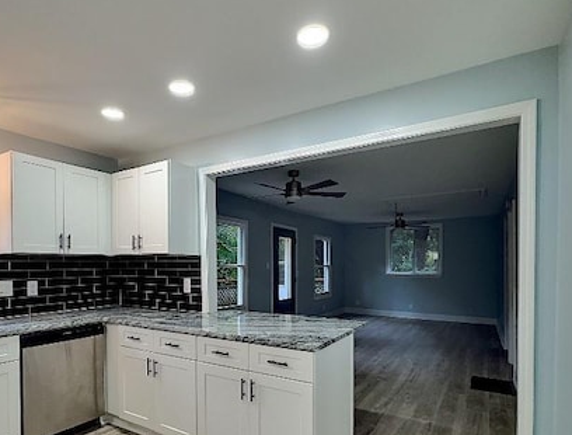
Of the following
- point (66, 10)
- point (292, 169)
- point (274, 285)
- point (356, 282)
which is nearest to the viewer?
point (66, 10)

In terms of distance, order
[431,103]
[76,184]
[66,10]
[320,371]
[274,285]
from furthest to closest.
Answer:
1. [274,285]
2. [76,184]
3. [431,103]
4. [320,371]
5. [66,10]

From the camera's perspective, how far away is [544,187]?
2304 millimetres

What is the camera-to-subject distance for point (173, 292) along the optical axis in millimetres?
3670

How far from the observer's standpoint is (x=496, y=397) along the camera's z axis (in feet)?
12.7

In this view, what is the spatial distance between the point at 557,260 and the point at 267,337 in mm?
1536

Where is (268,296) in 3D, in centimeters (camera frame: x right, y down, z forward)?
(-30, 131, 682)

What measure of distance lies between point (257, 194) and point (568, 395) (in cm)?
467

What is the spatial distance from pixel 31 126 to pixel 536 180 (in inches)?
132

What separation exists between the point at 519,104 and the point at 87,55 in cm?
224

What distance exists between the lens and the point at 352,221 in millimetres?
9412

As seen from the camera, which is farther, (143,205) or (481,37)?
(143,205)

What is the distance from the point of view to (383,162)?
436cm

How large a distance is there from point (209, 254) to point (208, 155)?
827 mm

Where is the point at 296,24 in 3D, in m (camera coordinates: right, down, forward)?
(0.04, -0.86, 2.04)

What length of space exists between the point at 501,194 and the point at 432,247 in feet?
10.6

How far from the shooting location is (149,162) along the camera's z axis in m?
3.93

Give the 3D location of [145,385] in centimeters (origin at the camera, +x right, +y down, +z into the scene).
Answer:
(-100, 119, 284)

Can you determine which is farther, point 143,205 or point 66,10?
point 143,205

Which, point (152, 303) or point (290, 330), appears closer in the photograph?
point (290, 330)

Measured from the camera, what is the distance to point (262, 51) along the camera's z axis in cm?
225

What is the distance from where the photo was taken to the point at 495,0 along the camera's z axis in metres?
1.96

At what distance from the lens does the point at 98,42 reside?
82.6 inches
